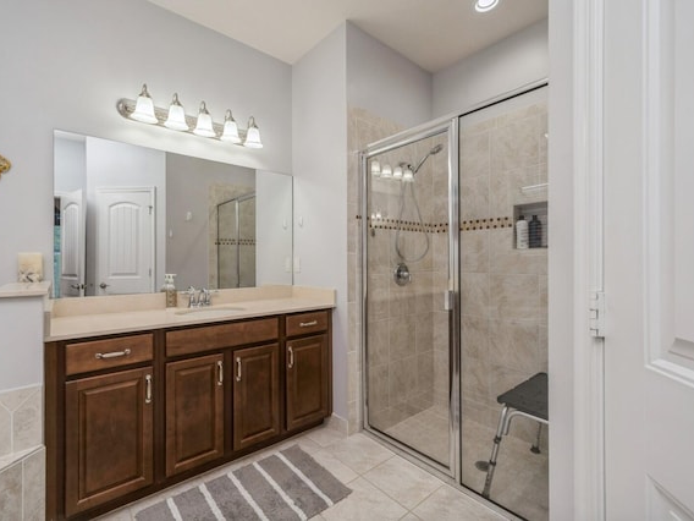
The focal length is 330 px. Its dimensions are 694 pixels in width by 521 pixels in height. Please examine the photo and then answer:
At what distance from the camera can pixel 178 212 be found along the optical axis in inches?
88.5

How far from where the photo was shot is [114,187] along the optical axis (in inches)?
78.0

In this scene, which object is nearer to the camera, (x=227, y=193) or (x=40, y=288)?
(x=40, y=288)

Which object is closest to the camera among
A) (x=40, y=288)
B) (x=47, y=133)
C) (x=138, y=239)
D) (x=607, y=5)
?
(x=607, y=5)

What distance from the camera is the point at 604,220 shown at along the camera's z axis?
649mm

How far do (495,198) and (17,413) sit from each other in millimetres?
2572

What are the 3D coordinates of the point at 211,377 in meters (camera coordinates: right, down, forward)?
(-0.74, 0.64, 1.79)

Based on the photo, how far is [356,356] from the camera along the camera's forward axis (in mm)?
2334

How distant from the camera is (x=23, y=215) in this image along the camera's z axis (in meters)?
1.65

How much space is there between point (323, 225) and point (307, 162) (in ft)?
1.82

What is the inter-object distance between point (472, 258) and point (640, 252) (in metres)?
1.39

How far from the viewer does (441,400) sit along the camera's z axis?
6.82 ft

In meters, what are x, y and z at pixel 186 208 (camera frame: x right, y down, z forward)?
(-1.13, -0.36, 2.28)

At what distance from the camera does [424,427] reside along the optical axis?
2196 mm

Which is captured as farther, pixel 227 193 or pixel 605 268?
pixel 227 193

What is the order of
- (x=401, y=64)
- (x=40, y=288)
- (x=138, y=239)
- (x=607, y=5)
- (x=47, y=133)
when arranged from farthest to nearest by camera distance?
(x=401, y=64)
(x=138, y=239)
(x=47, y=133)
(x=40, y=288)
(x=607, y=5)

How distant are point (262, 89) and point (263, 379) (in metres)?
2.15

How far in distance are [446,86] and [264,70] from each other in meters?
1.55

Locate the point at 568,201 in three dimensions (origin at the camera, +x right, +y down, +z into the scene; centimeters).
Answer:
(49, -13, 74)

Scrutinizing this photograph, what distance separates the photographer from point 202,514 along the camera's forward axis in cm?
153

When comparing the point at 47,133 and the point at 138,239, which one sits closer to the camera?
the point at 47,133

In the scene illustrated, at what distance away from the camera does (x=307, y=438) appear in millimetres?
2216

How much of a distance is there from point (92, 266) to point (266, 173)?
52.5 inches
